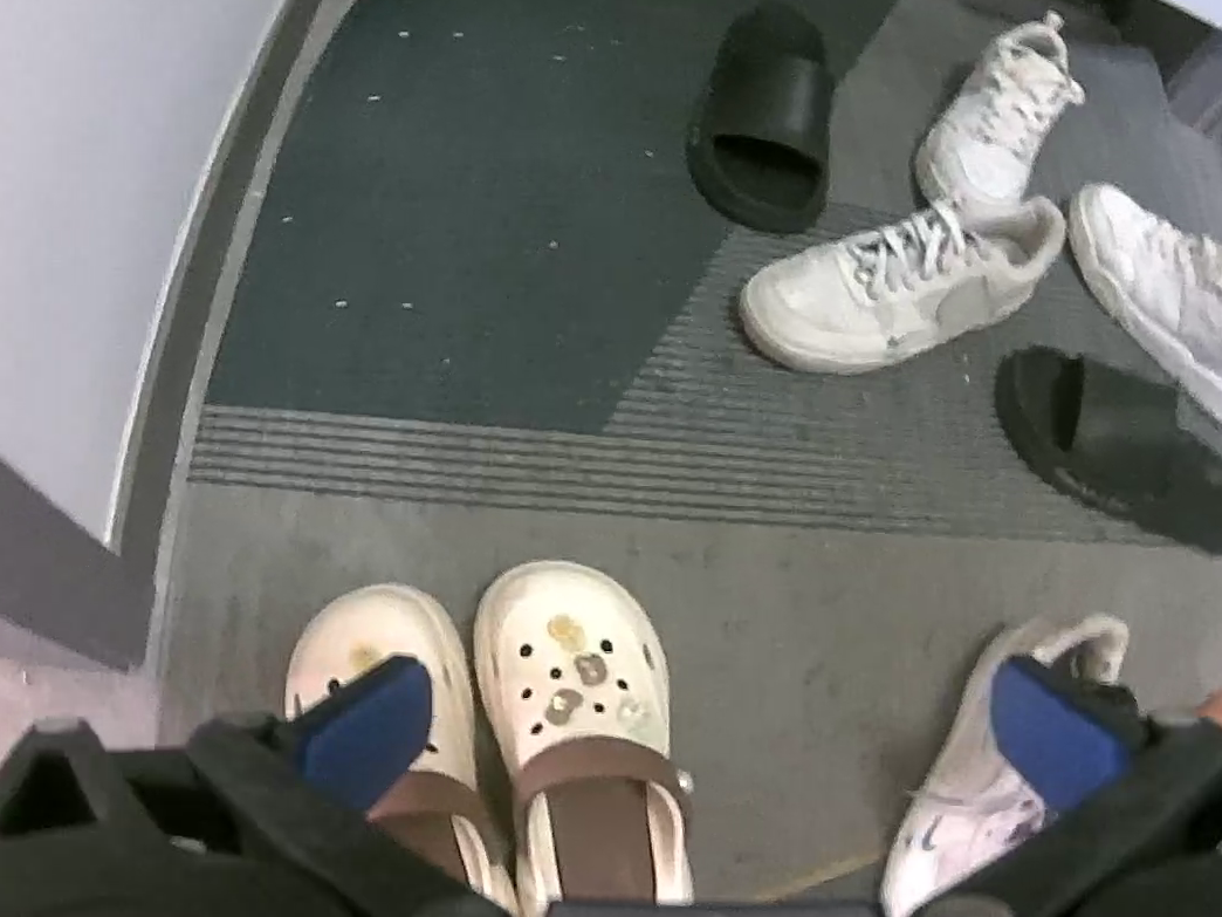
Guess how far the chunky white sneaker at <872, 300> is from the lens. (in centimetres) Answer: 63.8 cm
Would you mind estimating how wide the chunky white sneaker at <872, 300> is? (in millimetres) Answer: 102 mm
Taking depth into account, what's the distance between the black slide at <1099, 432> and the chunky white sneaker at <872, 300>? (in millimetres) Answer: 218 mm
